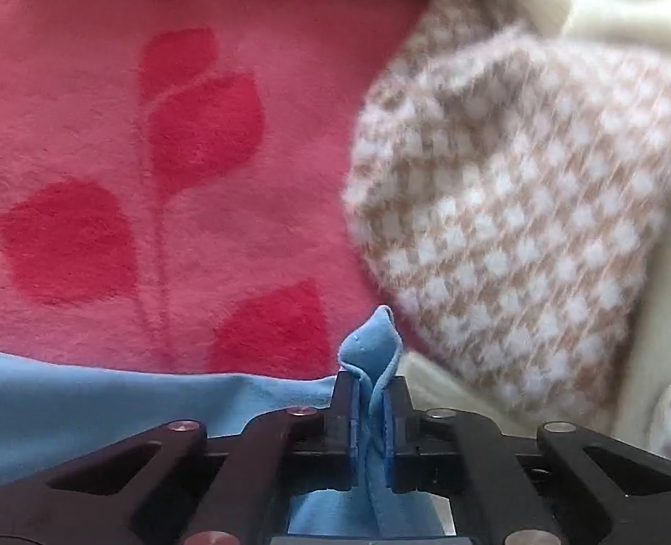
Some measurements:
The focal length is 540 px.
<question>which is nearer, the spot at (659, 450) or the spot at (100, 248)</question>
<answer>The spot at (659, 450)</answer>
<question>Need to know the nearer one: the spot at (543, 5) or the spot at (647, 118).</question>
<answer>The spot at (647, 118)</answer>
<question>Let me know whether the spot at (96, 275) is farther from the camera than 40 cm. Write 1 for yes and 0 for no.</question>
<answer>0</answer>
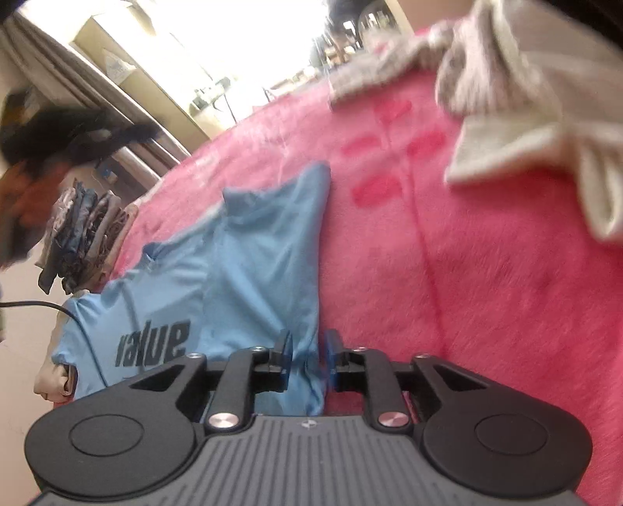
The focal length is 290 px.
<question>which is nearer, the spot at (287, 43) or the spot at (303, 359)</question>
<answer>The spot at (303, 359)</answer>
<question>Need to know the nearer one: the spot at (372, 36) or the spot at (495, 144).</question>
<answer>The spot at (495, 144)</answer>
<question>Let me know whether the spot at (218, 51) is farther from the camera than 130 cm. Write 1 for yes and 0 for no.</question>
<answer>1</answer>
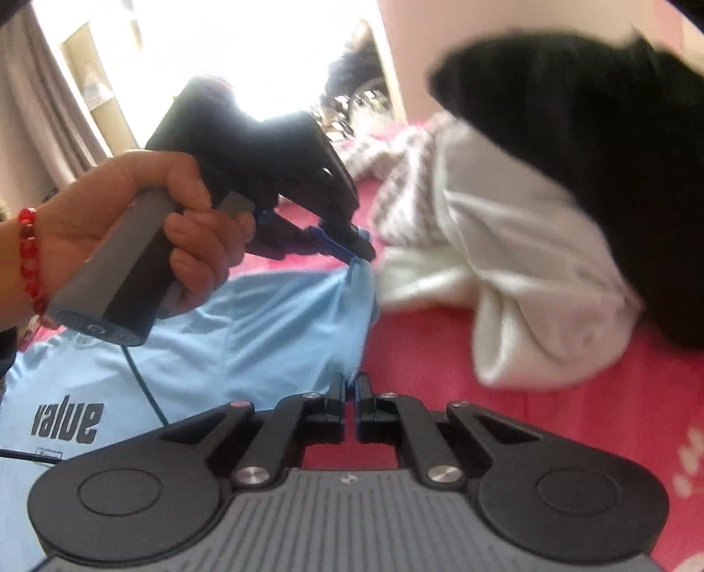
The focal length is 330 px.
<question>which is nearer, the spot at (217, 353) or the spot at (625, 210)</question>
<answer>The spot at (625, 210)</answer>
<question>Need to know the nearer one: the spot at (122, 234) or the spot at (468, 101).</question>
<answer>The spot at (122, 234)</answer>
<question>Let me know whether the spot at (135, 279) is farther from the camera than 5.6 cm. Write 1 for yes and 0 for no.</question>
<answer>1</answer>
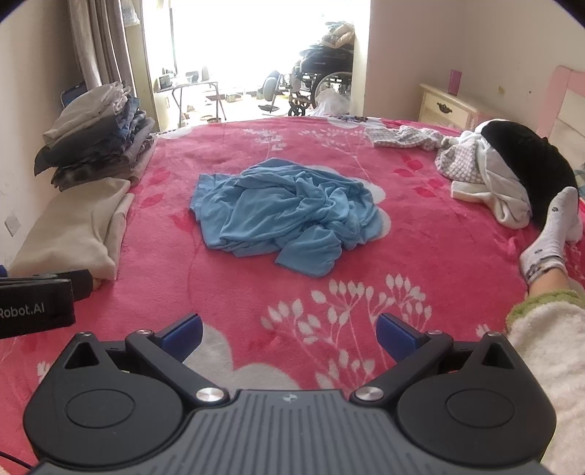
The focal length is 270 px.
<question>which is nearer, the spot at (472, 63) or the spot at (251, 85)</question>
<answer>The spot at (472, 63)</answer>
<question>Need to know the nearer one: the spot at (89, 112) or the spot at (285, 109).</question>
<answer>The spot at (89, 112)</answer>
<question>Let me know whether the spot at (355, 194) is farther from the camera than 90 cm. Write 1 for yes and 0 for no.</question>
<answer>0</answer>
